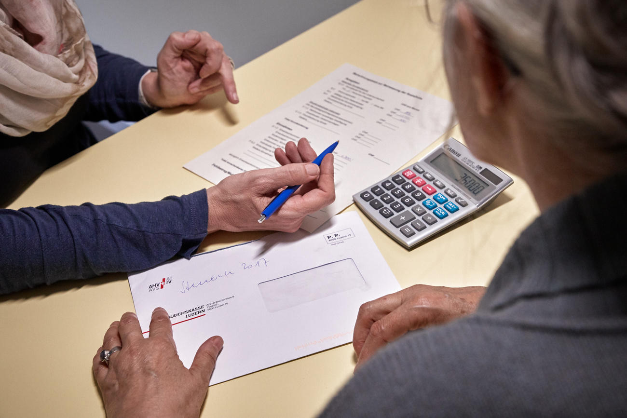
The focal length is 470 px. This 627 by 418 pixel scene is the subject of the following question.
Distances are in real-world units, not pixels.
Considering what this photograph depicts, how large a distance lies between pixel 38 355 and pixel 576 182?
613mm

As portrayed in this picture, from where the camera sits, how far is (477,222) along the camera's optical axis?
2.14 feet

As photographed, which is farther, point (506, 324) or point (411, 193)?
point (411, 193)

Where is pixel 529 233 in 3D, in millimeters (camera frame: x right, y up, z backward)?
(140, -16, -307)

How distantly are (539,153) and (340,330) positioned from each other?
12.6 inches

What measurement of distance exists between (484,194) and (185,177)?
48 centimetres

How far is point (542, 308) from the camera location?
0.28 meters

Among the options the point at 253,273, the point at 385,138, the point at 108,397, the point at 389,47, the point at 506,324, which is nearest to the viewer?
the point at 506,324

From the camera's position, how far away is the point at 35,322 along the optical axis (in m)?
0.62

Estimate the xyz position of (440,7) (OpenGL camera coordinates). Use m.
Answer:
(0.09, 0.15, -0.35)

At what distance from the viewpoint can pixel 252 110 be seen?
0.92 metres

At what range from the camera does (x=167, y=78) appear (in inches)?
36.6

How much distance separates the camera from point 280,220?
2.13 feet

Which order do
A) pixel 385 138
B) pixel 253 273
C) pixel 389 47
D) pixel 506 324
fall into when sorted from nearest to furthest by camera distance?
pixel 506 324, pixel 253 273, pixel 385 138, pixel 389 47

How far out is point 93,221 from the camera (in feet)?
2.18

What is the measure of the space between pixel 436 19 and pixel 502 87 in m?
0.09

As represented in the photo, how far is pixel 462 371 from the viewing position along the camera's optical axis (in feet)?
0.92

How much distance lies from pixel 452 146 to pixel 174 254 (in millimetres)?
436

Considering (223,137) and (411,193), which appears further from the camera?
(223,137)

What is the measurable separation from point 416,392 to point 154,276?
45cm

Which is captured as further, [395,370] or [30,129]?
[30,129]

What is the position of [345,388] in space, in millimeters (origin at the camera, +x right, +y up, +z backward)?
(21, -117, -307)

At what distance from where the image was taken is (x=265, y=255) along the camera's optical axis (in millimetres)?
650
